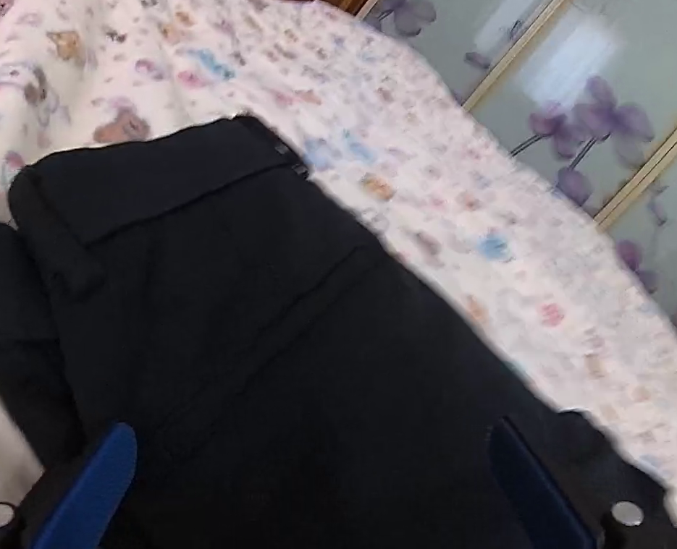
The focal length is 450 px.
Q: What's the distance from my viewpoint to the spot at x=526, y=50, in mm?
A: About 1793 millimetres from the camera.
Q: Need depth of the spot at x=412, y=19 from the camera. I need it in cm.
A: 196.0 centimetres from the camera.
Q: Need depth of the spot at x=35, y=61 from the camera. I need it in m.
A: Around 0.176 metres.
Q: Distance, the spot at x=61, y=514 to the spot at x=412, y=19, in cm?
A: About 236.1 centimetres, straight-line.
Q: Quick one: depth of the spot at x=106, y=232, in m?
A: It's 0.133 metres away.
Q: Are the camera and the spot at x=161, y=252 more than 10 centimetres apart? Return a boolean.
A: True
